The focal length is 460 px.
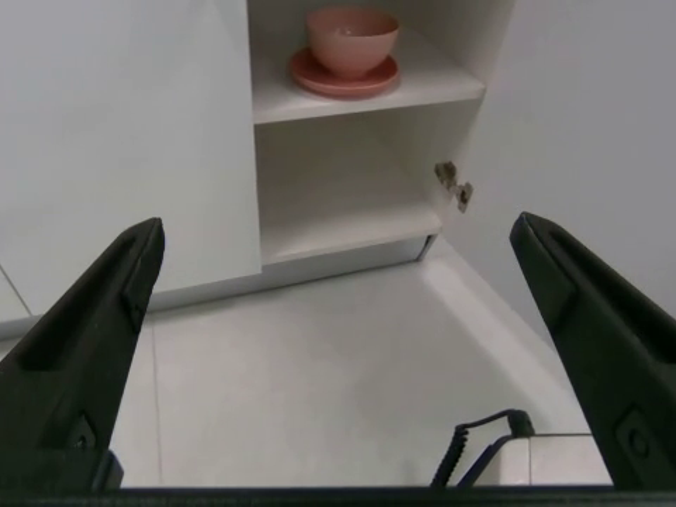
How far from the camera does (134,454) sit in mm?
685

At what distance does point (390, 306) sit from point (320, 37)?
1.645 feet

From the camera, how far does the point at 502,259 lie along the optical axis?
800mm

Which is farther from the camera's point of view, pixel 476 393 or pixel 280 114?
pixel 476 393

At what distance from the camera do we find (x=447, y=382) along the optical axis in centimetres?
82.3

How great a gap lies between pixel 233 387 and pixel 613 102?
681 mm

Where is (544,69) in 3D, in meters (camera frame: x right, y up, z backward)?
(0.277, 0.248, -0.644)

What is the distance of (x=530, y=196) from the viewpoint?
719mm

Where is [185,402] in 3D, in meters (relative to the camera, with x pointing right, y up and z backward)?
(-0.253, -0.246, -0.750)

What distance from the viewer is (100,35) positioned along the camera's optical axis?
1.637ft

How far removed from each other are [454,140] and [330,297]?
1.220 feet

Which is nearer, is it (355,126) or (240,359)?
(240,359)

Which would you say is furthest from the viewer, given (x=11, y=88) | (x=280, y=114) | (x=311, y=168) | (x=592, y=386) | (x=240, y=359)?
(x=311, y=168)

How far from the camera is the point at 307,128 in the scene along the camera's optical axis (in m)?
1.104

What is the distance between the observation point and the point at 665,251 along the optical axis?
56.9 cm

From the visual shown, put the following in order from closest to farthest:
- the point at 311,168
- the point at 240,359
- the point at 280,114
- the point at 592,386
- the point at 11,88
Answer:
1. the point at 592,386
2. the point at 11,88
3. the point at 280,114
4. the point at 240,359
5. the point at 311,168

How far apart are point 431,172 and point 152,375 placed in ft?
2.085

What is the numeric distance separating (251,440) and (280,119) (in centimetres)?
49.2

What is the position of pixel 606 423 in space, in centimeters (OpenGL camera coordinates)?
(5.3, -3.3, -9.4)

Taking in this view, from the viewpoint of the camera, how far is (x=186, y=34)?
0.530 m

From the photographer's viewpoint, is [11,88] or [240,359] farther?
[240,359]

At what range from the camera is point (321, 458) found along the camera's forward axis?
0.712 m

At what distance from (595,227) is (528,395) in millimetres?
335
